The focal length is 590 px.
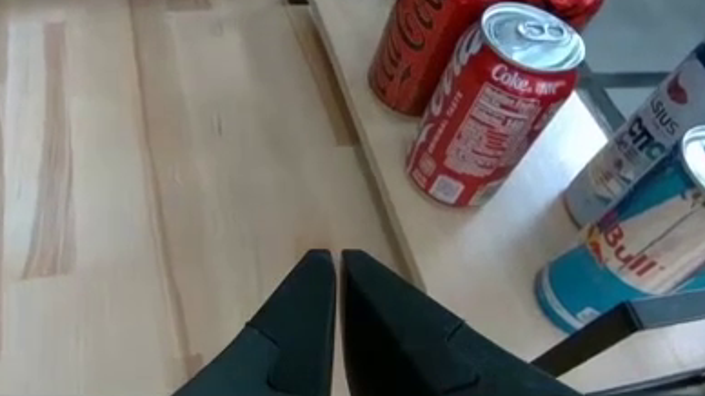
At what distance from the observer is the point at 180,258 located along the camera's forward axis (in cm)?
37.8

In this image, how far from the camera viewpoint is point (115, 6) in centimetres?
49.5

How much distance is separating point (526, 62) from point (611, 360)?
7.30 inches

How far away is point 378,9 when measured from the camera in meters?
0.51

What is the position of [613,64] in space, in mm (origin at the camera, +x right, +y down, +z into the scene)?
(881, -457, 2092)

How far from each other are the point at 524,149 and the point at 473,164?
0.100 feet

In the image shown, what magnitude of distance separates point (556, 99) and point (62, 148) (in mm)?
323

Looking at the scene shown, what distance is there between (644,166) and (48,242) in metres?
0.36

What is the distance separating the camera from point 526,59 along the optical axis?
1.005 feet

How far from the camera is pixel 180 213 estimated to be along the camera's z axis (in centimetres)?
39.6

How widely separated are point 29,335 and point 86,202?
9.5 cm

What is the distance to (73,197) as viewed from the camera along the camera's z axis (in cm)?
38.1

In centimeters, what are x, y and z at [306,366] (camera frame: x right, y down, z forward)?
(-0.5, 1.8, 6.6)

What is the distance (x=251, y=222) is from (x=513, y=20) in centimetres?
20.9

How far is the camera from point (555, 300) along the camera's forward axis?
35.9cm

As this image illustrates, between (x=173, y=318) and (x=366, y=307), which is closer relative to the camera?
(x=366, y=307)

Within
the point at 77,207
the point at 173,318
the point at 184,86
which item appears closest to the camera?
the point at 173,318

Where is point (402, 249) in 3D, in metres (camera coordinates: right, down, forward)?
(0.031, 0.033, 0.387)

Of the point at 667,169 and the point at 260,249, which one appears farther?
the point at 260,249

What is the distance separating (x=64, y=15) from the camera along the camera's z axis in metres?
0.47

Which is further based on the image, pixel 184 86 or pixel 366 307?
pixel 184 86

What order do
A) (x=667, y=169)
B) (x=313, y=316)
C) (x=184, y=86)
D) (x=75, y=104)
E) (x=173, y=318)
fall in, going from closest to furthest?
(x=313, y=316), (x=667, y=169), (x=173, y=318), (x=75, y=104), (x=184, y=86)

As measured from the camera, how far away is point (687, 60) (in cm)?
33.1
